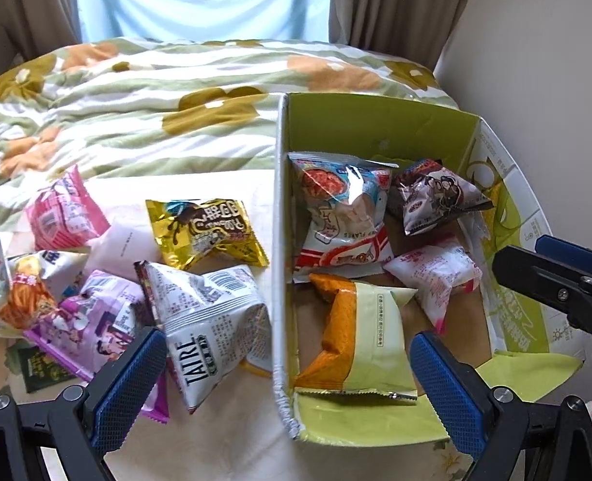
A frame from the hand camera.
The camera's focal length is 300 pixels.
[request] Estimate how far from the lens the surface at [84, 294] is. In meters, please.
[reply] About 0.198 meters.
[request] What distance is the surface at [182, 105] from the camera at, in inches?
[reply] About 29.2 inches.
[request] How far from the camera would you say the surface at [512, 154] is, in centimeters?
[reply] About 77.4 centimeters.
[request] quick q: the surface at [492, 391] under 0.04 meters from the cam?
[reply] No.
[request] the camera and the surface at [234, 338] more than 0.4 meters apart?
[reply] No.
